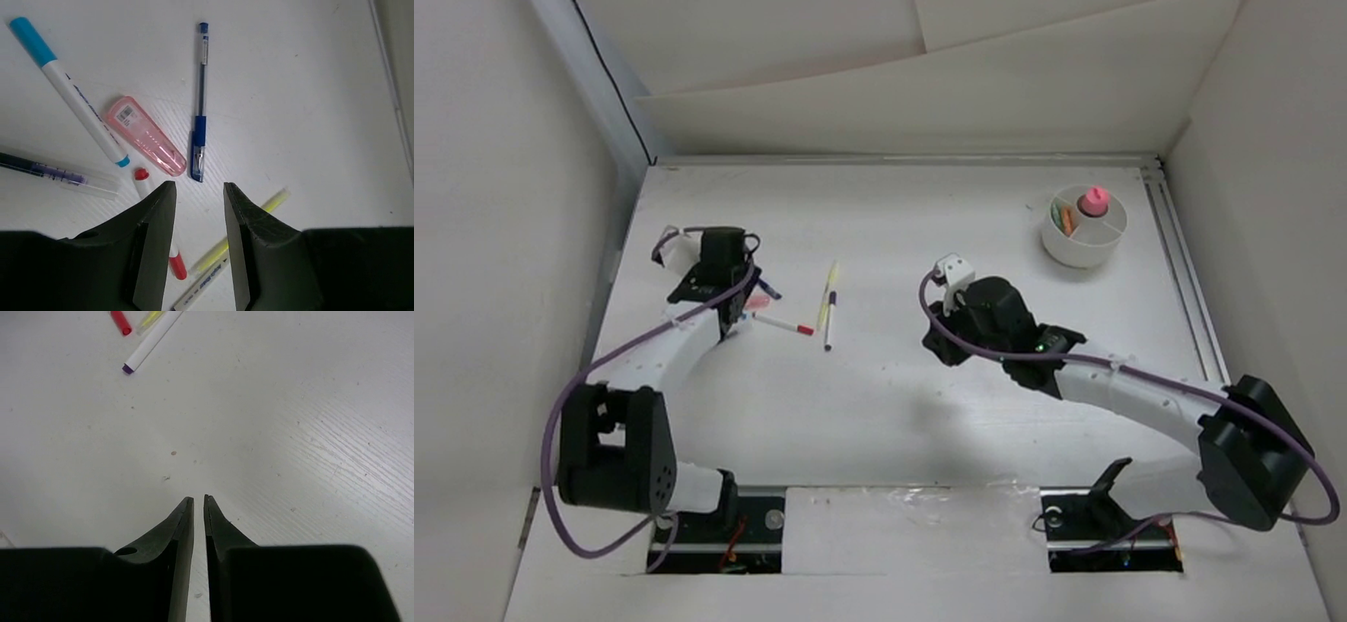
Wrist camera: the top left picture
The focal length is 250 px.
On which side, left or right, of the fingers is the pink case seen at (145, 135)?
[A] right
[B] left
[B]

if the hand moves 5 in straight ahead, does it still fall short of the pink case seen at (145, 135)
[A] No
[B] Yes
[A]

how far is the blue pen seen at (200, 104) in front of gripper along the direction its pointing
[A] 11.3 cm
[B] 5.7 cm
[A]

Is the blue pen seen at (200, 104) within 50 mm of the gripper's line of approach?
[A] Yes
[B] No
[A]

